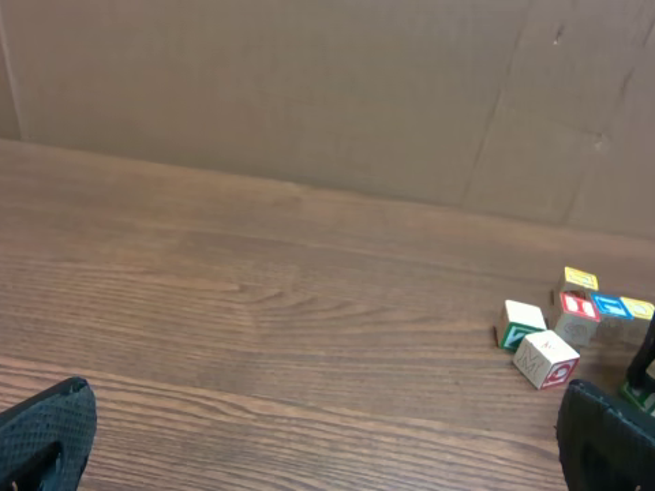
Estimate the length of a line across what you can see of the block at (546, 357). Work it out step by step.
True size ~ 4.0 cm
Endpoints: (527, 378), (563, 341)
Size in pixels = sqrt((563 - 527)**2 + (378 - 341)**2) = 52 px
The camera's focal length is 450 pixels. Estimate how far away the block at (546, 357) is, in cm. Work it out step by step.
Distance from the camera = focal length * true size / size in pixels = 450 * 4.0 / 52 = 34.6 cm
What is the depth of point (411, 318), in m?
0.396
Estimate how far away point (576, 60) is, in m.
0.515
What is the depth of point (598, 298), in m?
0.405
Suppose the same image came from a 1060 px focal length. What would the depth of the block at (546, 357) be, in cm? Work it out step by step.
Distance from the camera = focal length * true size / size in pixels = 1060 * 4.0 / 52 = 81.5 cm
